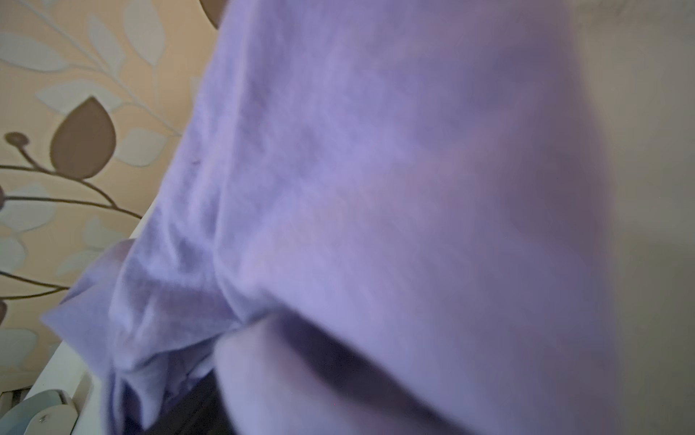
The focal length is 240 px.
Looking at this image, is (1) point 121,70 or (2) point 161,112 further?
(2) point 161,112

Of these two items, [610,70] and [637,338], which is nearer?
[637,338]

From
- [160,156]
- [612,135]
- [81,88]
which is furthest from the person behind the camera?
[160,156]

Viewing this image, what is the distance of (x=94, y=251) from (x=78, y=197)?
92 millimetres

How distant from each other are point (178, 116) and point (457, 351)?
0.541 meters

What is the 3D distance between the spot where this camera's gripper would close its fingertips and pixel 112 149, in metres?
0.502

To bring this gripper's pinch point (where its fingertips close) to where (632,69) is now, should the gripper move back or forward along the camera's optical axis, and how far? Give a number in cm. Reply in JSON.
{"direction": "forward", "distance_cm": 2.4}

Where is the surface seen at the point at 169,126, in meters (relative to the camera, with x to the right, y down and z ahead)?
(-0.327, -0.142, 0.433)

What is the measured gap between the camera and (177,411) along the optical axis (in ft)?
0.195

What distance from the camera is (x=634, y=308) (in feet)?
0.297

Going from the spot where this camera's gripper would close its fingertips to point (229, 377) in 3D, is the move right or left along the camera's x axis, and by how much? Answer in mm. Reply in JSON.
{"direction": "left", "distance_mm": 32}

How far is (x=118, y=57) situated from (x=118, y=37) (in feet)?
0.082

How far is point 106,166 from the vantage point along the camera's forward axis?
0.389 metres

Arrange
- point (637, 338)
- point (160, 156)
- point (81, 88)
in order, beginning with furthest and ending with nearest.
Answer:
1. point (160, 156)
2. point (81, 88)
3. point (637, 338)

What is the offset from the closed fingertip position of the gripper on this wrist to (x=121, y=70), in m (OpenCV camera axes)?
(-0.349, -0.250, 0.274)

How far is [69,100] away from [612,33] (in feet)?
1.887

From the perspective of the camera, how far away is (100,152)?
0.377 m

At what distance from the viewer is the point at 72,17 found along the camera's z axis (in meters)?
0.319

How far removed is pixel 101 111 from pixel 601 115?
1.840ft

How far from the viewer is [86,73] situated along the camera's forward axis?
0.343 m

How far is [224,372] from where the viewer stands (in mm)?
67

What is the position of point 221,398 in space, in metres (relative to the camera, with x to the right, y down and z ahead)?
(-0.034, 0.046, 0.064)

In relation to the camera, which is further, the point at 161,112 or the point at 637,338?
the point at 161,112

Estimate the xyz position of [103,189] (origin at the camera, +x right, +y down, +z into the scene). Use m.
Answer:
(-0.405, -0.035, 0.394)

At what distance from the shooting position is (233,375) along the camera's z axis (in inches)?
2.54

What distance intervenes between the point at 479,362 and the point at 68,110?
541mm

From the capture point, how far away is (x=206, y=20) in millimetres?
419
